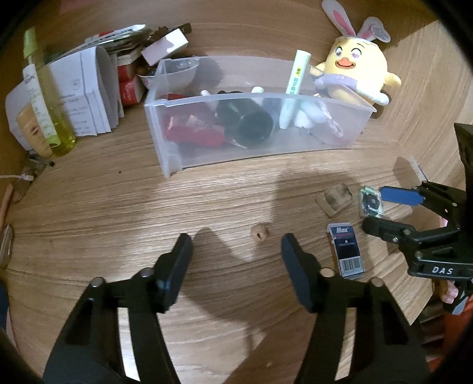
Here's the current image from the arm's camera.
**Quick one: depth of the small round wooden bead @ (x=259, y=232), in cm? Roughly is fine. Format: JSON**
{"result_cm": 14}

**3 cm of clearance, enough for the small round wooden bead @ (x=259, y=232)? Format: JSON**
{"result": true}

